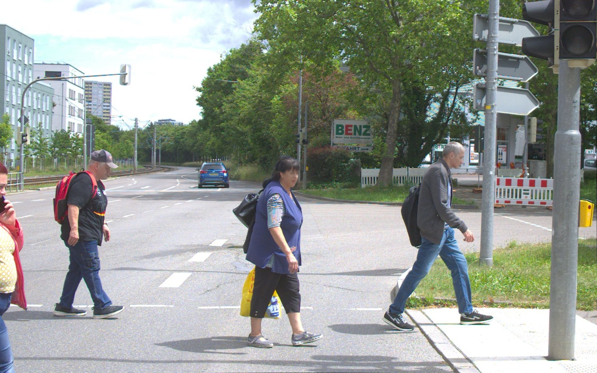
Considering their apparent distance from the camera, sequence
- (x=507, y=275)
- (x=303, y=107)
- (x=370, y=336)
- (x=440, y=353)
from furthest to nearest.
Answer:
(x=303, y=107)
(x=507, y=275)
(x=370, y=336)
(x=440, y=353)

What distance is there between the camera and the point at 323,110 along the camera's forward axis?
6138 centimetres

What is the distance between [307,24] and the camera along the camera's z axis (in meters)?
44.7

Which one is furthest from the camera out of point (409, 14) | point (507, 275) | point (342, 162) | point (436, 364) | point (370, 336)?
point (342, 162)

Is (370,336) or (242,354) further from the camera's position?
(370,336)

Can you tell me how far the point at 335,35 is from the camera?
46590 millimetres

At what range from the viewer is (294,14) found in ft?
151

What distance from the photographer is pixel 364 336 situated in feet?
31.4

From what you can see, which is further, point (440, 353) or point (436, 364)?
point (440, 353)

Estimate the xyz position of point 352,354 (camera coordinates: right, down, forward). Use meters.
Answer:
(0.45, 1.38, 8.62)

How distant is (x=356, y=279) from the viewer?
13902mm

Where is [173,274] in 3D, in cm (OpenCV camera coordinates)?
(-163, 121, 1407)

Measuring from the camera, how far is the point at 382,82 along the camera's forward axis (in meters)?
49.7

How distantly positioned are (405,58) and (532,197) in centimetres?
829

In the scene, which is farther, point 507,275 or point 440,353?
point 507,275

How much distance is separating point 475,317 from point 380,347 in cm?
118

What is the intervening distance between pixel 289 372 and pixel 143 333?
6.91 ft

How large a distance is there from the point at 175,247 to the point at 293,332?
31.3ft

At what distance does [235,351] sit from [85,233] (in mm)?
2174

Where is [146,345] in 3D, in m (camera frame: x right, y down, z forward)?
(-1.26, 1.36, 8.95)

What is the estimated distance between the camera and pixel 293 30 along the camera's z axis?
4285 cm

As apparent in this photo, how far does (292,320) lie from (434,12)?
3207 centimetres

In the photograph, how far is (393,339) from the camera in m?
9.42
